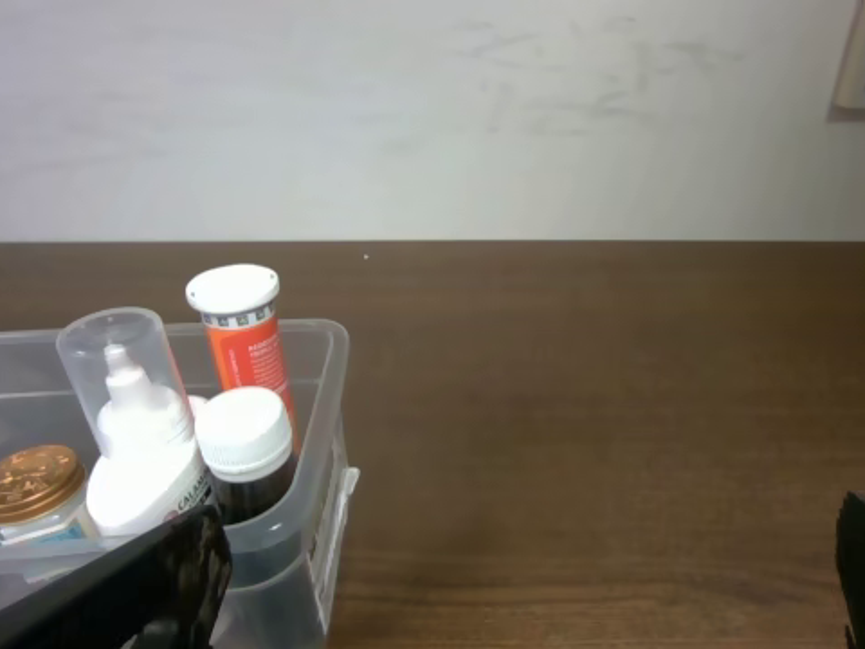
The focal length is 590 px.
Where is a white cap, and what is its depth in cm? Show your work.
Location: (244, 417)
Endpoints: (228, 392), (261, 476)
Span in pixels = √((261 - 228)² + (476 - 392)²) = 90 px
True span ≈ 3.3 cm
Distance = focal length × true span / span in pixels = 590 × 3.3 / 90 = 21.6 cm
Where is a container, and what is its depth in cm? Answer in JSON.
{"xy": [6, 402], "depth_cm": 29.7}
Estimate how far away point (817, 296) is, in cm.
52.7
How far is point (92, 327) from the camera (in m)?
0.194
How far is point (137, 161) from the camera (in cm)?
58.1
